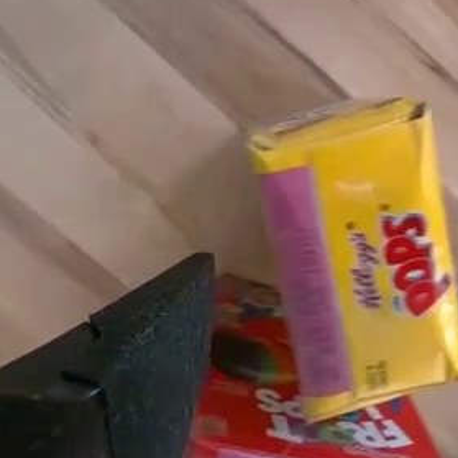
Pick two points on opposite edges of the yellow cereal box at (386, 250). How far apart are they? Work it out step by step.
Physical span ≈ 3.9 cm
Edge pixels: (276, 274), (449, 237)
Apparent span = √((449 − 276)² + (274 − 237)²) = 177 px
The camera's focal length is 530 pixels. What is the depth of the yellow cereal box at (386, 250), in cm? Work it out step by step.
Distance from the camera = focal length × physical span / apparent span = 530 × 3.9 / 177 = 11.7 cm
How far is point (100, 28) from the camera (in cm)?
22.3
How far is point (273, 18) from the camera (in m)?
0.228
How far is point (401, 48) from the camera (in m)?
0.234
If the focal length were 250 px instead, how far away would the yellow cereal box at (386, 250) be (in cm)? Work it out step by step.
Distance from the camera = focal length × physical span / apparent span = 250 × 3.9 / 177 = 5.5 cm
